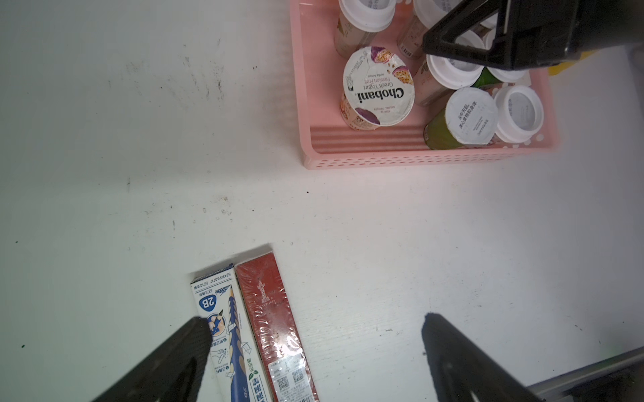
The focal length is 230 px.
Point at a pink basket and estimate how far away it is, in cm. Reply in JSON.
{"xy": [334, 145], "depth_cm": 31.6}
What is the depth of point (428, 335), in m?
0.092
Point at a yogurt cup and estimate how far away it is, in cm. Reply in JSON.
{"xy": [365, 17], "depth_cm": 26.4}
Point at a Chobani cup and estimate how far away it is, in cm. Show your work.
Pixel: (376, 102)
Endpoints: (343, 85), (414, 93)
Span in the image = √((414 − 343)² + (93 − 85)²) = 71 px
Real span ≈ 8.5 cm
Depth = focal length × real span ÷ span in the image = 230 × 8.5 ÷ 71 = 27.5 cm
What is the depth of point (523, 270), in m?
0.356
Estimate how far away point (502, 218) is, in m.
0.359
